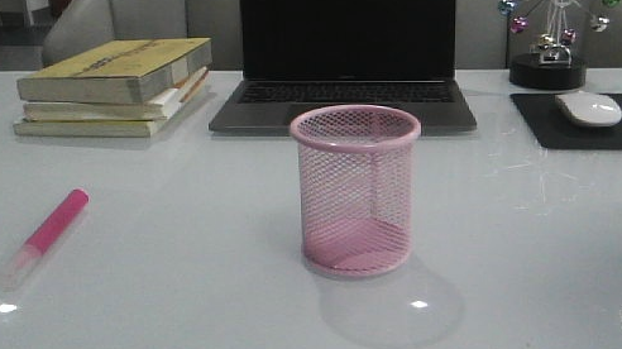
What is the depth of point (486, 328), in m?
0.384
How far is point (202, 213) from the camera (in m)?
0.532
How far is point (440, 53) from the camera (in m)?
0.873
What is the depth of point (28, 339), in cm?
37.5
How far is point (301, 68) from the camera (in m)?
0.881
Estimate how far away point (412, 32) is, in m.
0.867
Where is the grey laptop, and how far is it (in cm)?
(328, 17), 86.6 cm
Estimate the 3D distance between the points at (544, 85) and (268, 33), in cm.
38.9
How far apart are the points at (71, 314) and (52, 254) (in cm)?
8.5
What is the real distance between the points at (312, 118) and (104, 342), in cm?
20.3
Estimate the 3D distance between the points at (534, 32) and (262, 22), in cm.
51.3
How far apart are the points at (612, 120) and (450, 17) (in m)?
0.287
